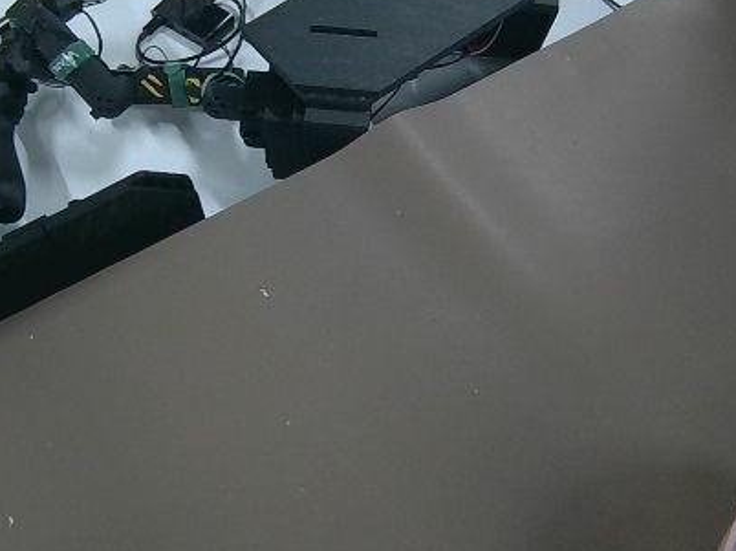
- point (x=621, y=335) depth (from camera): 0.582m
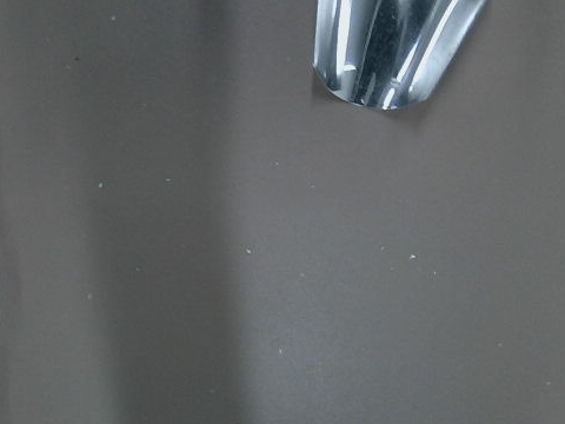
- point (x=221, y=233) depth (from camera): 0.345m
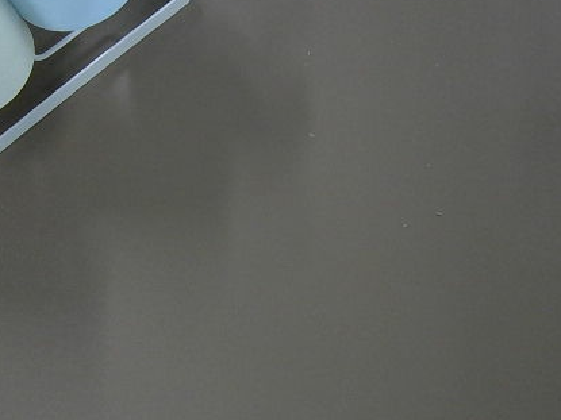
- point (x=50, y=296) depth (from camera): 0.381m
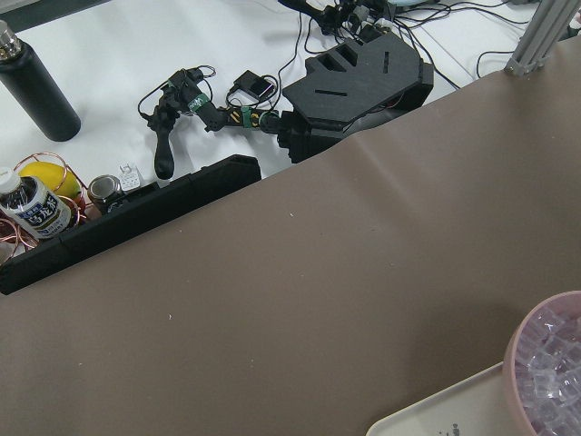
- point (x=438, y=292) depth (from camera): 0.561m
